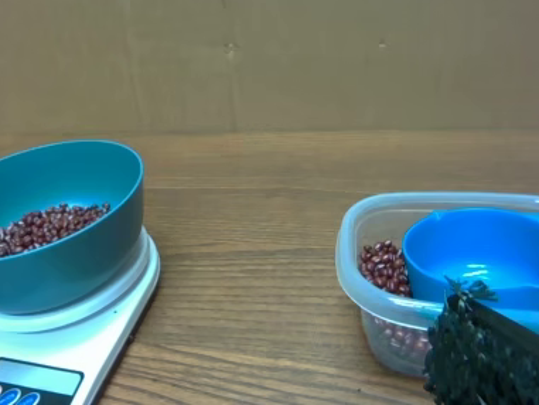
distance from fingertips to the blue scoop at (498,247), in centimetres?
Around 27.9 cm, I'd say.
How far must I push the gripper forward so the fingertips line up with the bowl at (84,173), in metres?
0.300 m from the fingertips.
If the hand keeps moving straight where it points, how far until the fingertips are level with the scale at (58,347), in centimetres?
15.1 cm ahead.
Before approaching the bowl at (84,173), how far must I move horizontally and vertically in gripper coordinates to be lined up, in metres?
The in-plane displacement from the gripper axis to the bowl at (84,173) amounts to 0.124 m to the left and 0.124 m down.
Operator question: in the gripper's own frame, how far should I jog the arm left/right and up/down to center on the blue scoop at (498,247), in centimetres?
It's 18.5 cm to the right and 11.3 cm down.
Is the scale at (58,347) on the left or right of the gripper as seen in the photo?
I'm going with left.
